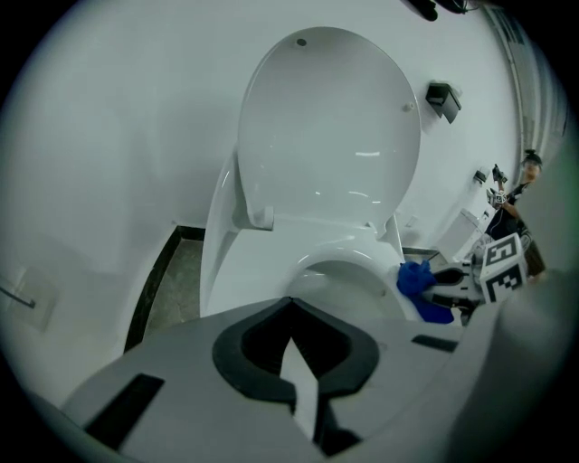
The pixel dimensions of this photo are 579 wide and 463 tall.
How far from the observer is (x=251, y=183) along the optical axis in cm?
20.5

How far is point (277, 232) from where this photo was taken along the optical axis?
0.213 m

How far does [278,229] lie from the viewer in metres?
0.218

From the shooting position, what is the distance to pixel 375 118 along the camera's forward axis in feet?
0.609

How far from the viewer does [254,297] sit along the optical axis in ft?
0.457

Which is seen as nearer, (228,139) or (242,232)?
(242,232)

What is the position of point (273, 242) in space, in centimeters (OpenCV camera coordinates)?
(-2.4, 1.7, 19.9)

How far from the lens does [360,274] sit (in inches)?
10.05

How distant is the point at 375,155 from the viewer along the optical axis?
0.219 m

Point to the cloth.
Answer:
(417, 282)

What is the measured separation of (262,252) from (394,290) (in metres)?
0.247

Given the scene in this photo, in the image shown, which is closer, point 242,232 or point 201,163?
point 242,232

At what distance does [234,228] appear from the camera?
0.668 feet

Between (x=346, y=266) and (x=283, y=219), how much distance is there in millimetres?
151

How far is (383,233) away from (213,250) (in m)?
0.352

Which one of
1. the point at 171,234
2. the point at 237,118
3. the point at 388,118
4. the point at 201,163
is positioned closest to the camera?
the point at 388,118

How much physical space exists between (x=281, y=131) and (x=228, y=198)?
12.8 cm

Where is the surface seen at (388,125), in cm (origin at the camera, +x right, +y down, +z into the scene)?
(19.2, -20.8, 19.1)
